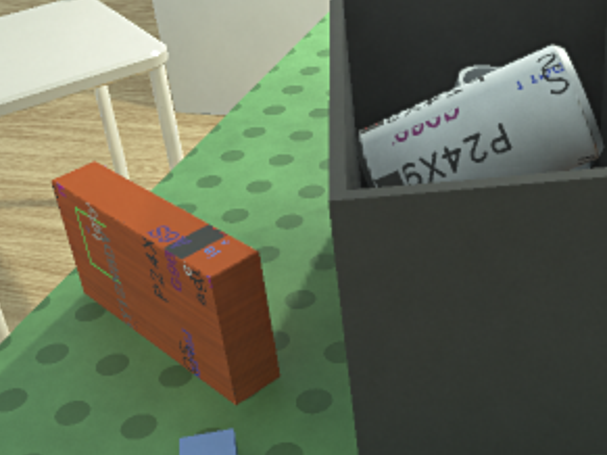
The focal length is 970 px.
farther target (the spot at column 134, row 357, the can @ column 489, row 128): The spot at column 134, row 357
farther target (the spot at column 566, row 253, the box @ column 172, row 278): The box @ column 172, row 278
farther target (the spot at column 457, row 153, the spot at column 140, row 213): The spot at column 140, row 213
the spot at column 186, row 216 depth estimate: 588 mm
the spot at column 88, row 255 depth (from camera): 658 mm
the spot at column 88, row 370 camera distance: 622 mm
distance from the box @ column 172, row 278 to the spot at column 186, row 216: 43 mm
